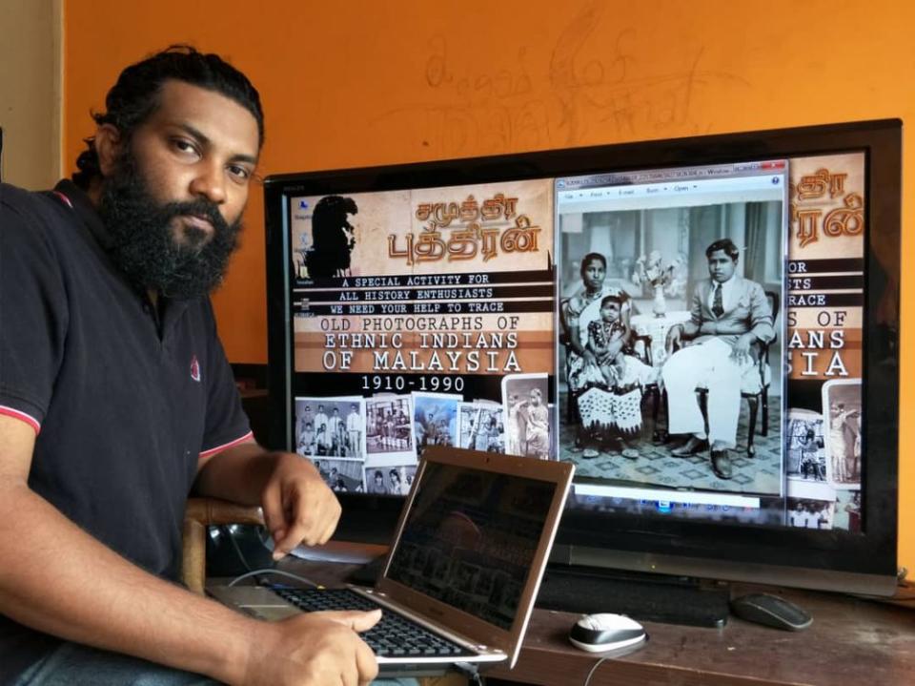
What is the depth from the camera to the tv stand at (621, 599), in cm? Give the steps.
Opposite edges: (540, 586), (729, 606)
Physical size across the line of sight ≈ 26.9 cm
Apparent size = √((729 − 540)² + (606 − 586)²) = 190 px
Focal length ≈ 780 px
Depth = focal length × physical size ÷ apparent size = 780 × 26.9 ÷ 190 = 110.4 cm
